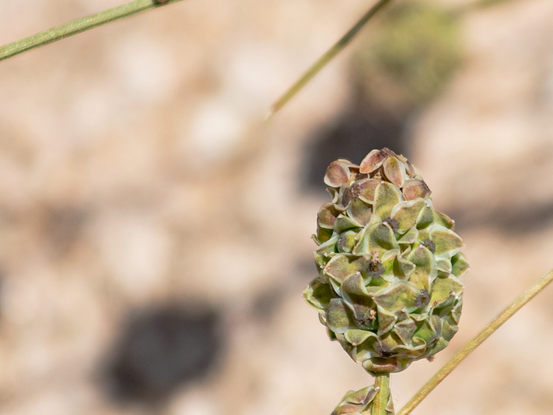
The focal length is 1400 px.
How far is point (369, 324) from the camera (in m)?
0.092
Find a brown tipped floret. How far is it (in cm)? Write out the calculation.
Pixel: (386, 265)
Opposite edges: (369, 153), (400, 371)
Span in the image = √((400 - 369)² + (371 - 153)²) = 220 px
True span ≈ 1.4 cm
Depth = focal length · true span / span in the image = 1400 · 1.4 / 220 = 8.9 cm
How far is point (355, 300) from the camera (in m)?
0.092
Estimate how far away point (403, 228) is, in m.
0.092
